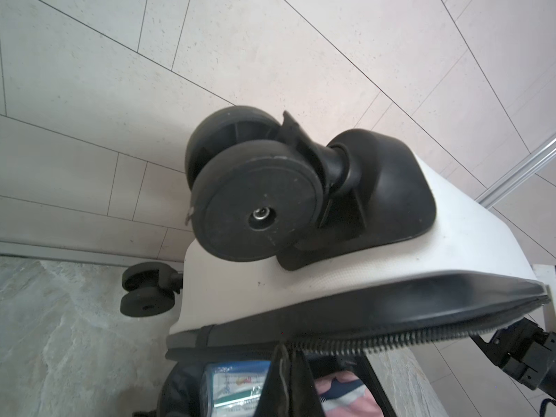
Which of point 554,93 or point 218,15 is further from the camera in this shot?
point 554,93

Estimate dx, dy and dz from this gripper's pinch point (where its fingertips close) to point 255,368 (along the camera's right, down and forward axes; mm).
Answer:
(-34, 153, 227)

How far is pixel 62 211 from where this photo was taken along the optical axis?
1.256ft

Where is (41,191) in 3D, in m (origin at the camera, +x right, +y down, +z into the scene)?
(-0.345, -0.024, 0.356)

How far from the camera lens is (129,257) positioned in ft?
1.499

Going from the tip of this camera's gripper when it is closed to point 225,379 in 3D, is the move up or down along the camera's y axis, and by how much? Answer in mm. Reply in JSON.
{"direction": "down", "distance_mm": 151}

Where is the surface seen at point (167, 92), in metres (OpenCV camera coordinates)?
(-0.145, -0.142, 0.322)

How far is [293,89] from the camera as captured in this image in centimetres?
37.6

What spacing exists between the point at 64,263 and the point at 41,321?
0.089 meters

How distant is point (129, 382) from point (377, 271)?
390mm

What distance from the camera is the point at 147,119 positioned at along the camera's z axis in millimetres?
335

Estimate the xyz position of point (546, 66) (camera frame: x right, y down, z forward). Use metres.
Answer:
(0.529, -0.260, 0.453)

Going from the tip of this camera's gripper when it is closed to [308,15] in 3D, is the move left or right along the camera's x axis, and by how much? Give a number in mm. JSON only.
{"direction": "right", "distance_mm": 39}

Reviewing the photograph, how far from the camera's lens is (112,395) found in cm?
30.2

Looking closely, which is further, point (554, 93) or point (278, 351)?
point (554, 93)

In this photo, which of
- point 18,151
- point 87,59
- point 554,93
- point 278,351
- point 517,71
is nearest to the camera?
point 278,351

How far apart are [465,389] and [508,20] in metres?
0.826

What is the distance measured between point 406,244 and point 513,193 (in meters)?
0.837

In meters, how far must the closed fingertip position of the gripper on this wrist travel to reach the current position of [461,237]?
0.095

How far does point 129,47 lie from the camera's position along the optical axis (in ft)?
0.929

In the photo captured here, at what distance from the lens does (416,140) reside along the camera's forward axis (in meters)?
0.504

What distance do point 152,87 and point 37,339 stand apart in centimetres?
33.9

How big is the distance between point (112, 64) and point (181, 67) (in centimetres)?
7.5

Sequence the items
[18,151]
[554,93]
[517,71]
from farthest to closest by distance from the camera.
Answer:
[554,93] > [517,71] > [18,151]

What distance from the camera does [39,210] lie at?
14.59 inches

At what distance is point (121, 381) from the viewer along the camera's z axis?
1.038 feet
